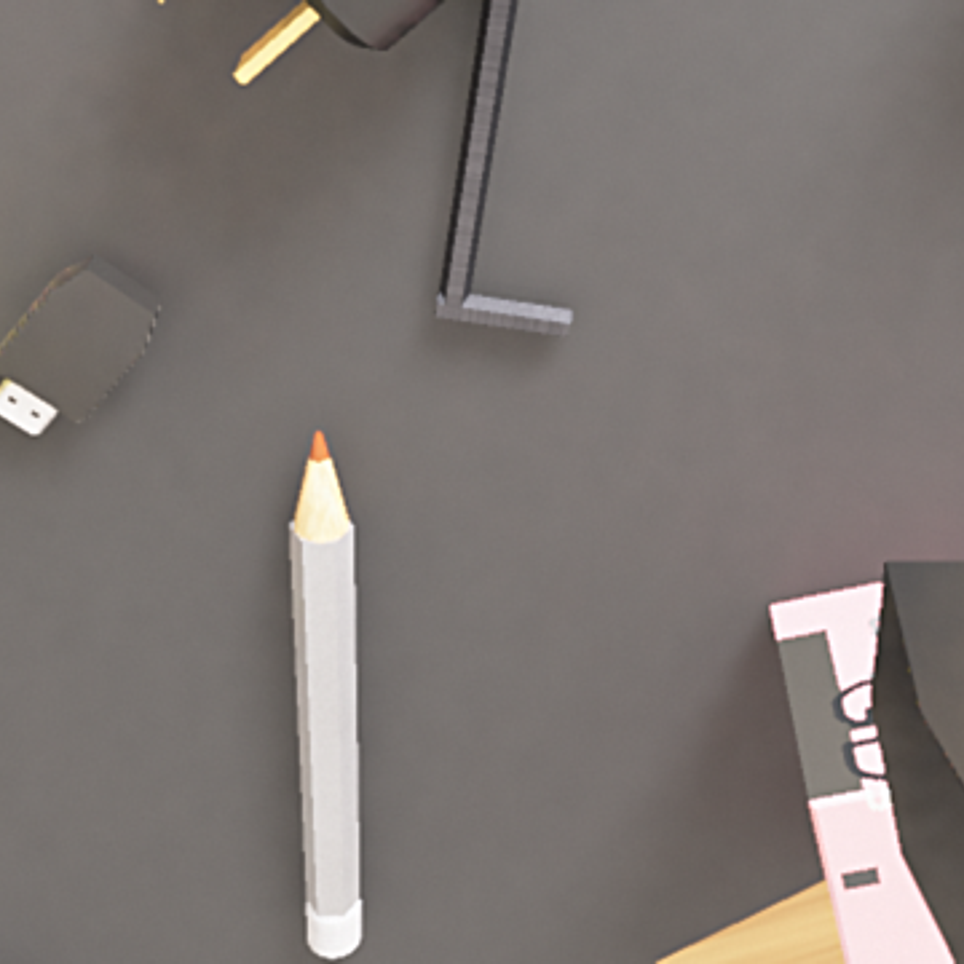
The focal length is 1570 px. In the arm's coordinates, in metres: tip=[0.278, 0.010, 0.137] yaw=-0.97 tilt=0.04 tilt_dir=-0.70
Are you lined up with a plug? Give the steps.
Plug: at (73, 344)
Spot straight below the gripper: (411, 151)
Gap right in the image ≈ -0.048 m
Gap up in the image ≈ -0.024 m
Image right, in the arm's axes = (cos(yaw), sin(yaw)) = (cos(-0.97), sin(-0.97)) = (0.565, -0.825)
Image up, in the arm's axes = (-sin(yaw), cos(yaw)) = (0.825, 0.565)
Move = gap right * image right + gap up * image up = -0.048 * (0.565, -0.825) + (-0.024) * (0.825, 0.565) = (-0.047, 0.026) m
Goal = tip + move = (0.278, 0.010) + (-0.047, 0.026) = (0.231, 0.036) m
Length of the move = sqrt((-0.047)^2 + 0.026^2) = 0.054 m
Lined up (within 0.02 m)? 0.054 >= 0.02, so no
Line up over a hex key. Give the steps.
Hex key: at (475, 188)
Spot straight below the gripper: (411, 151)
Gap right in the image ≈ 0.009 m
Gap up in the image ≈ -0.003 m
Image right, in the arm's axes = (cos(yaw), sin(yaw)) = (cos(-0.97), sin(-0.97)) = (0.565, -0.825)
Image up, in the arm's axes = (-sin(yaw), cos(yaw)) = (0.825, 0.565)
Move = gap right * image right + gap up * image up = 0.009 * (0.565, -0.825) + (-0.003) * (0.825, 0.565) = (0.003, -0.009) m
Goal = tip + move = (0.278, 0.010) + (0.003, -0.009) = (0.281, 0.001) m
Length of the move = sqrt(0.003^2 + (-0.009)^2) = 0.009 m
Already lined up (within 0.02 m)? 0.009 < 0.02, so yes
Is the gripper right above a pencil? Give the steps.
Pencil: at (328, 705)
Spot straight below the gripper: (411, 151)
Gap right in the image ≈ -0.020 m
Gap up in the image ≈ -0.091 m
Image right, in the arm's axes = (cos(yaw), sin(yaw)) = (cos(-0.97), sin(-0.97)) = (0.565, -0.825)
Image up, in the arm's axes = (-sin(yaw), cos(yaw)) = (0.825, 0.565)
Move = gap right * image right + gap up * image up = -0.020 * (0.565, -0.825) + (-0.091) * (0.825, 0.565) = (-0.086, -0.035) m
Goal = tip + move = (0.278, 0.010) + (-0.086, -0.035) = (0.192, -0.025) m
Length of the move = sqrt((-0.086)^2 + (-0.035)^2) = 0.093 m
Lined up (within 0.02 m)? 0.093 >= 0.02, so no
